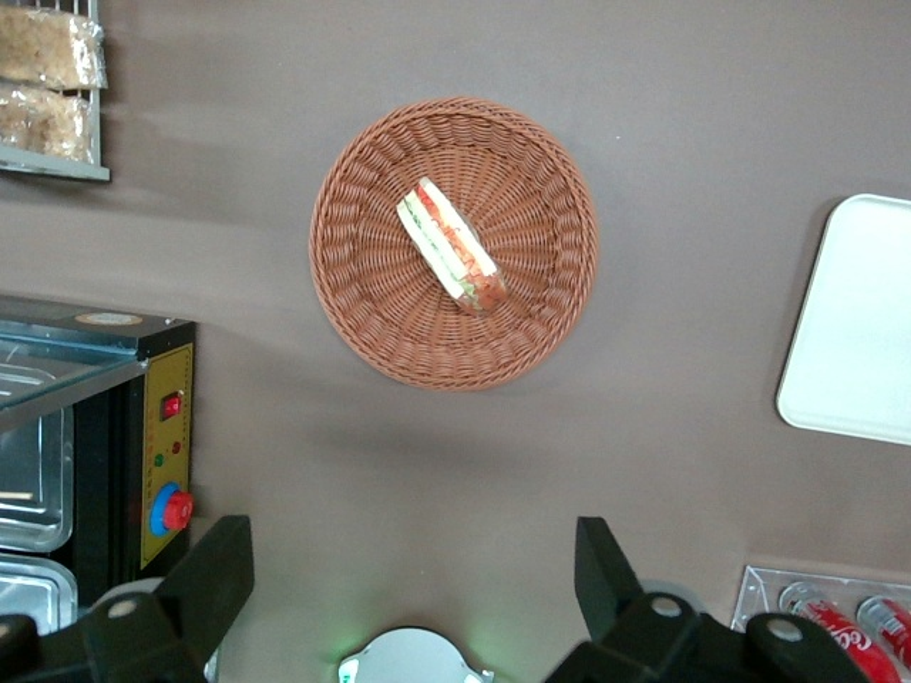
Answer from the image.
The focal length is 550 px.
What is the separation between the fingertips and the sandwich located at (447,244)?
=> 387 millimetres, roughly.
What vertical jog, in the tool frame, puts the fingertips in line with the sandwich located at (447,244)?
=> Move the gripper 90 millimetres up.
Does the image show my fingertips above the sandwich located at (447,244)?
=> No.
